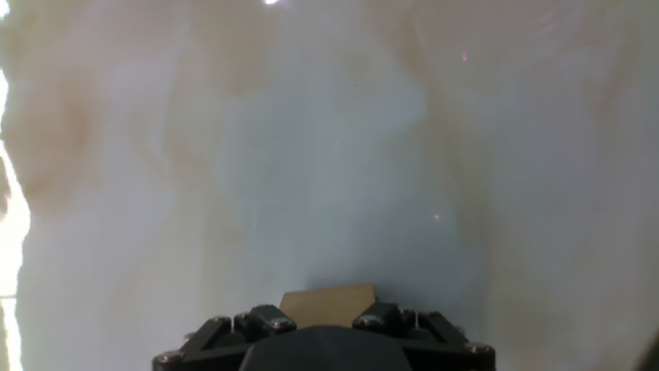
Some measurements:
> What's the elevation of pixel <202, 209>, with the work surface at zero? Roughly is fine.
0.00 m
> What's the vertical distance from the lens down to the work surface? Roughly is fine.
0.30 m
